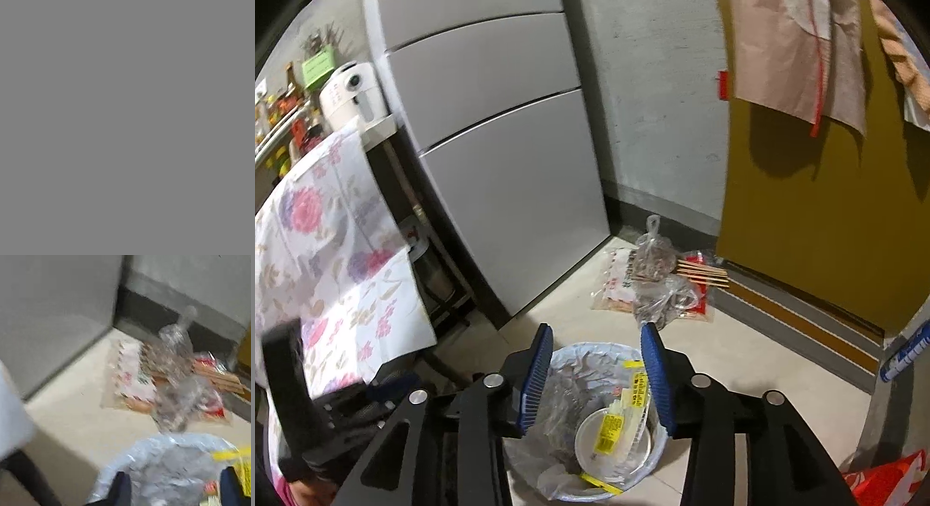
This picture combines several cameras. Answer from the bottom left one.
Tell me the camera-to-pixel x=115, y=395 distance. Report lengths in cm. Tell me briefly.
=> It's roughly 77.5 cm from the lens.
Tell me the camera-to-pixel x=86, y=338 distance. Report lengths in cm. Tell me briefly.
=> Roughly 88.6 cm from the viewpoint.
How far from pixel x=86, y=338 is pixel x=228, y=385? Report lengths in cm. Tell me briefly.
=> They're about 47.1 cm apart.
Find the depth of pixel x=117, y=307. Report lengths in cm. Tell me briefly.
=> It's 103.5 cm away.
